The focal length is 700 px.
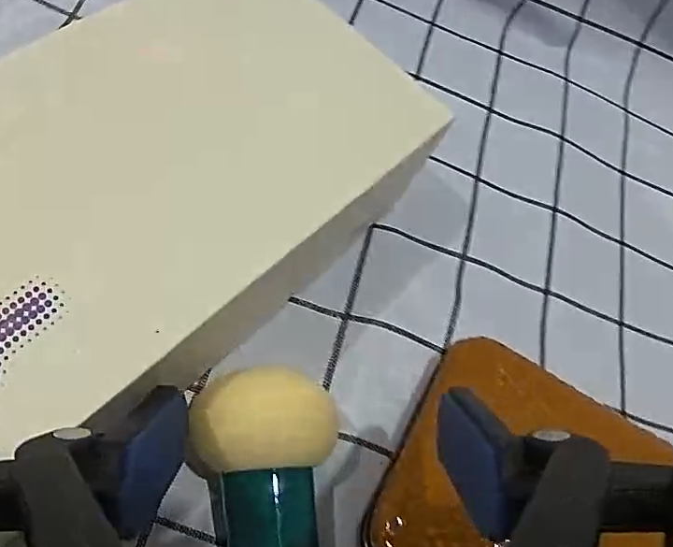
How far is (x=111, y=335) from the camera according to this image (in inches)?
5.54

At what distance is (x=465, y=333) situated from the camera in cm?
23.2

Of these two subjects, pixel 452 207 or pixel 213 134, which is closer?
pixel 213 134

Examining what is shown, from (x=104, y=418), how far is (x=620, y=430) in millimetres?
156

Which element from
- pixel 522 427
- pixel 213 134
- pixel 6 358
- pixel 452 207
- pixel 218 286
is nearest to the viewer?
pixel 6 358

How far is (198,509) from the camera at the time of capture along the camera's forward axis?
0.589 feet

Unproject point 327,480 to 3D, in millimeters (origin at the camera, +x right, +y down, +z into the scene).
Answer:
(-2, 59, 192)

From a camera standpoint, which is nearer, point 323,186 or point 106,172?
point 106,172

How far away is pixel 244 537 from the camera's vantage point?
0.162m

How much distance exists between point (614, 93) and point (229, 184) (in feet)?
0.779

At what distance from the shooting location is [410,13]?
12.25 inches

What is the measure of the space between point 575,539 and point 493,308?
0.172m

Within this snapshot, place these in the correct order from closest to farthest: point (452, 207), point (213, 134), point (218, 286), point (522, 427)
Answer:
1. point (218, 286)
2. point (213, 134)
3. point (522, 427)
4. point (452, 207)

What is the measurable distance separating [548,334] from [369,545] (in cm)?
10.9

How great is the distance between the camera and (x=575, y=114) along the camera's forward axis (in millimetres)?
305

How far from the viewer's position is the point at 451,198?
263 mm

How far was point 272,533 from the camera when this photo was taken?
0.529 ft

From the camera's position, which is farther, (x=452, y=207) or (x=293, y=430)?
(x=452, y=207)

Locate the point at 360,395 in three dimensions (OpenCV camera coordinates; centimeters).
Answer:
(0.7, 3.7, 20.9)

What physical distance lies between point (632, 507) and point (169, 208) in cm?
11.9

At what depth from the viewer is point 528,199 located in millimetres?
275

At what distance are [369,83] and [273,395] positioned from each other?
0.325 ft

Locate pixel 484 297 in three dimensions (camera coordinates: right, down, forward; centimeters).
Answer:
(5.2, 0.9, 24.3)
